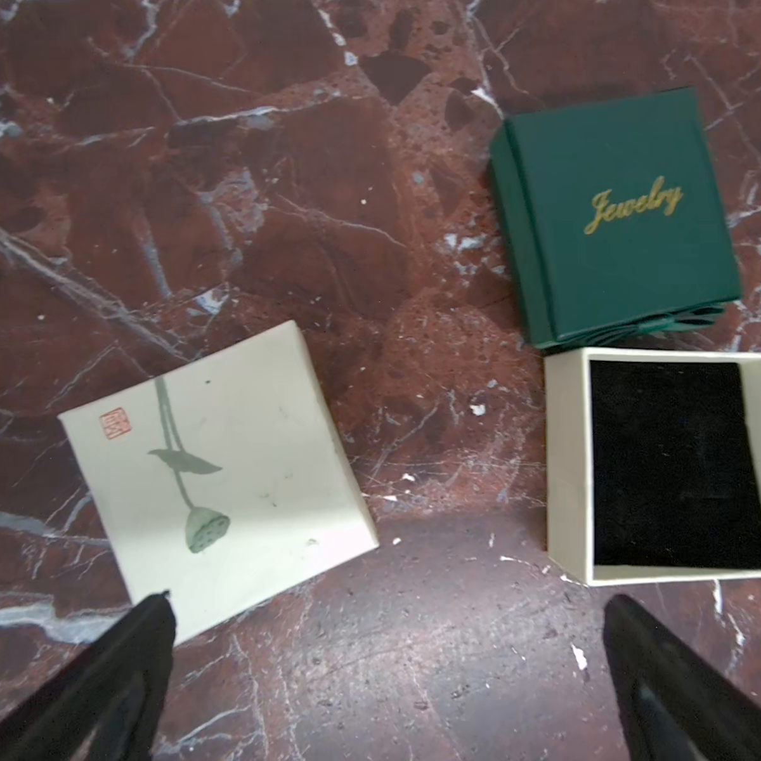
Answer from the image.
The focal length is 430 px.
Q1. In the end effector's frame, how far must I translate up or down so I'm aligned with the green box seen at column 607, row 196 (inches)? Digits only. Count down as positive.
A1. -2.8

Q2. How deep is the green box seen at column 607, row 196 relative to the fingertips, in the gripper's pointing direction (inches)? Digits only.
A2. 4.6

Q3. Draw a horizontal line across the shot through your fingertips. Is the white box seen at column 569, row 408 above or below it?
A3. Above

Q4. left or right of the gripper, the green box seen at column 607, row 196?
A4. right

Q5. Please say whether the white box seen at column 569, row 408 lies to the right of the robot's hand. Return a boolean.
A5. True

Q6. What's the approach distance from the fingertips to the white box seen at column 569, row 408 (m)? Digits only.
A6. 0.088

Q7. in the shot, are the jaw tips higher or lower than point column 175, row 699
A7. Higher

